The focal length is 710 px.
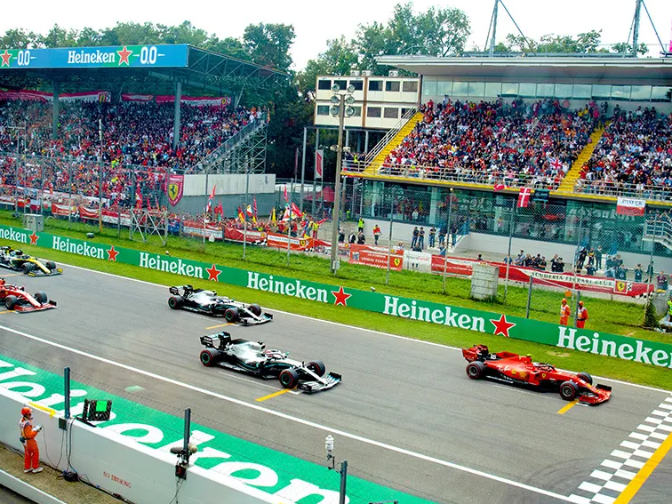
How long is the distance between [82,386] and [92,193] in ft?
86.2

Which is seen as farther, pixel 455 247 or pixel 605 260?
pixel 455 247

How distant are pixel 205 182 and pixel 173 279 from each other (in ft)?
42.1

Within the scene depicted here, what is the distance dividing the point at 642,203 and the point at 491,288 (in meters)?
10.1

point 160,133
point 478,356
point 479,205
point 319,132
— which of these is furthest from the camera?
point 319,132

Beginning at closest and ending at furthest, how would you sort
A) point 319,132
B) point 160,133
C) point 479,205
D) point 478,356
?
point 478,356, point 479,205, point 160,133, point 319,132

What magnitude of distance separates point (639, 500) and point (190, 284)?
68.5ft

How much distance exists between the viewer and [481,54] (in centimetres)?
4781

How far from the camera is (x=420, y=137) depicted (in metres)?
44.6

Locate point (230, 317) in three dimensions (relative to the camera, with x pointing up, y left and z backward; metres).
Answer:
(-2.14, 3.44, -23.29)

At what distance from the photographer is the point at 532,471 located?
44.4ft

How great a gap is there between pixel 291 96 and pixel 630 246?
45.3 m

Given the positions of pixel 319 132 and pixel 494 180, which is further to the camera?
pixel 319 132

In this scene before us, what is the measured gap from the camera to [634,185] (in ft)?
116

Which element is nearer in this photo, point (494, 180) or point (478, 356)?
point (478, 356)

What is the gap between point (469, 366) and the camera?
19.1m

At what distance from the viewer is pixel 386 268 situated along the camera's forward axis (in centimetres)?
3284

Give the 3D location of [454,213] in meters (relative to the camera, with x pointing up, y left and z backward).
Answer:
(2.04, -6.29, -37.90)

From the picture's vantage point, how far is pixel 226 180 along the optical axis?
4632 centimetres

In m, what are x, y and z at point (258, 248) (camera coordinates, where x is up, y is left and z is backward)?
(0.18, 3.85, -35.22)

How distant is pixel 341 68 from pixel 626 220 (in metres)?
49.7

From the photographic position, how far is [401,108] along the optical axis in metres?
59.2

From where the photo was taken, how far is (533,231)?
35.6 m
